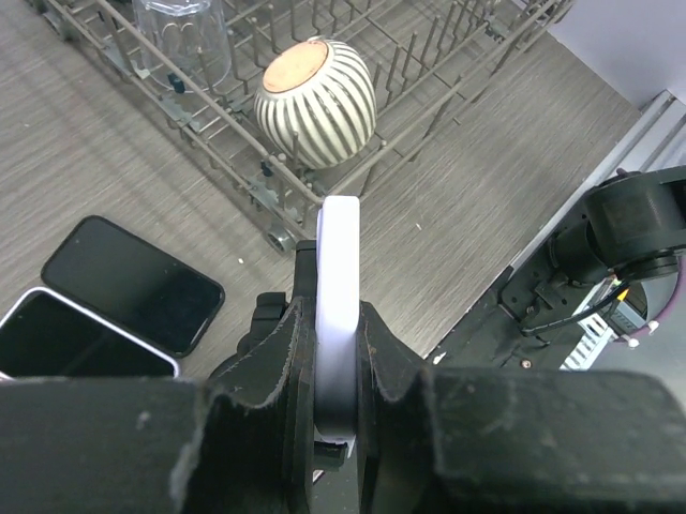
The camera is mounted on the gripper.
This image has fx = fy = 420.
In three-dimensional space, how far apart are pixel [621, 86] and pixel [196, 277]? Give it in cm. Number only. 58.5
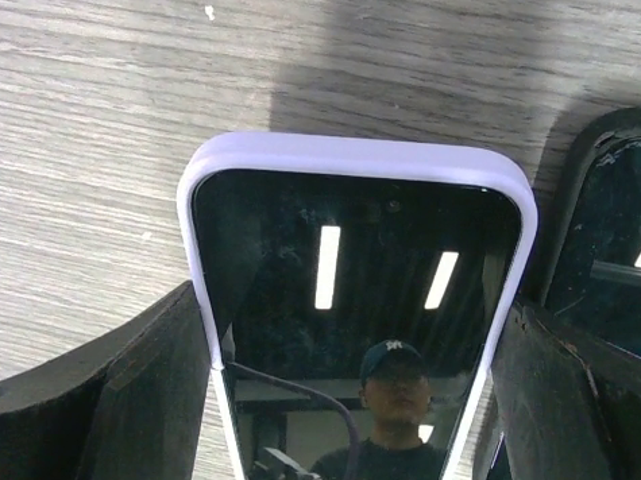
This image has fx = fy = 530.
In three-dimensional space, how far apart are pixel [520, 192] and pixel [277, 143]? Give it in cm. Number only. 4.9
